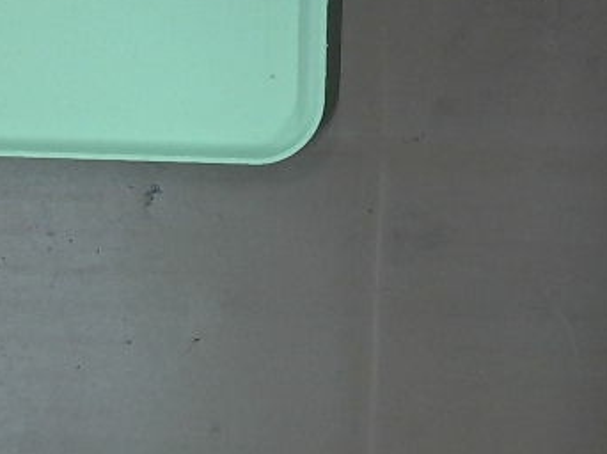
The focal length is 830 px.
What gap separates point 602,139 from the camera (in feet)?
1.41

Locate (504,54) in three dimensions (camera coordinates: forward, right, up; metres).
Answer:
(0.425, 0.104, 0.089)

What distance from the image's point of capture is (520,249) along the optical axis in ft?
1.44

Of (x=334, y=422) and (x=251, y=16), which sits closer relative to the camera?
(x=251, y=16)

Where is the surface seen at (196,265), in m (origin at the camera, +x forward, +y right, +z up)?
(0.446, -0.058, -0.021)

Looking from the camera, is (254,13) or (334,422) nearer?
(254,13)

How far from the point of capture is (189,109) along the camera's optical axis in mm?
433

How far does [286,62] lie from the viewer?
42.8 centimetres

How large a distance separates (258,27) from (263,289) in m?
0.14

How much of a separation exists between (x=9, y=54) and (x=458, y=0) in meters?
0.23

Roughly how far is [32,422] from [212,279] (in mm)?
130

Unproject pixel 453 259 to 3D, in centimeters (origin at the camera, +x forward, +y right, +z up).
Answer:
(44.0, 8.1, -1.8)

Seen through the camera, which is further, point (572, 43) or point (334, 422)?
point (334, 422)

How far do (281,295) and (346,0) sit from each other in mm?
157

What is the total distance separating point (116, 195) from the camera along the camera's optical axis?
17.42 inches

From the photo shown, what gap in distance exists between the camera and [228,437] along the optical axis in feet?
1.50

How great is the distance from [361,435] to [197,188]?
0.534 ft

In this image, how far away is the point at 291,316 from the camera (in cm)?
44.7

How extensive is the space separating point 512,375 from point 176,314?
0.19 m

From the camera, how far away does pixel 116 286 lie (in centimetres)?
44.9

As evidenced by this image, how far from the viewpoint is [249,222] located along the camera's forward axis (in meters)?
0.44
